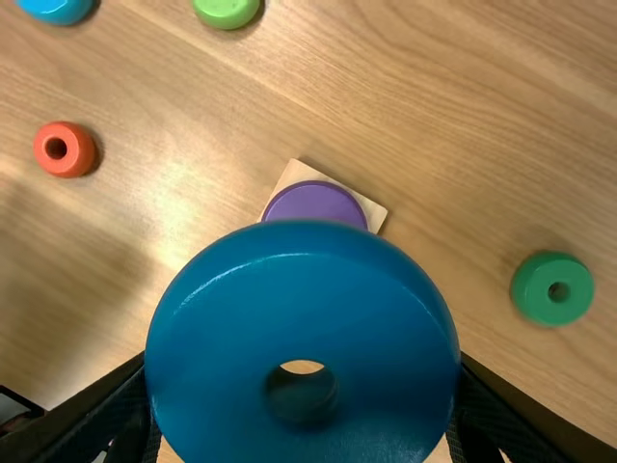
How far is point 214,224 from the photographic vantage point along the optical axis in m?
0.31

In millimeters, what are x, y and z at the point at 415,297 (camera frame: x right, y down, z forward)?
(20, 12, 68)

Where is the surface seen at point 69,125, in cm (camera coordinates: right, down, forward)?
(-17.9, -8.3, 28.5)

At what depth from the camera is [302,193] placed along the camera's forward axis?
10.27 inches

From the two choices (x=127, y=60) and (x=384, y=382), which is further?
(x=127, y=60)

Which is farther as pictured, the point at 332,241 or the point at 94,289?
the point at 94,289

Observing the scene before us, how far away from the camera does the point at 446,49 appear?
0.28 meters

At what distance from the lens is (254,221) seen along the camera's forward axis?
0.30 m

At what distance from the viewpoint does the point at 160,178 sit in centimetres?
30.3

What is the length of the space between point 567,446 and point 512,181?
0.914 feet

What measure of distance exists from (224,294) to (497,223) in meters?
0.28

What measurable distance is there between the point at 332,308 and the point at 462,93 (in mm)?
274

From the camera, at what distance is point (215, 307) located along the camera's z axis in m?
0.07

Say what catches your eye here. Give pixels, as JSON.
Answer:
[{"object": "dark green ring", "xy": [535, 290]}, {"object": "dark blue ring", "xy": [304, 304]}]

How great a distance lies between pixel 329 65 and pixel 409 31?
0.07 m

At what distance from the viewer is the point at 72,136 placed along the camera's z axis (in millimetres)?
282

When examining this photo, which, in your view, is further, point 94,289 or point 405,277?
point 94,289

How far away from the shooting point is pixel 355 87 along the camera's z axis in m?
0.29
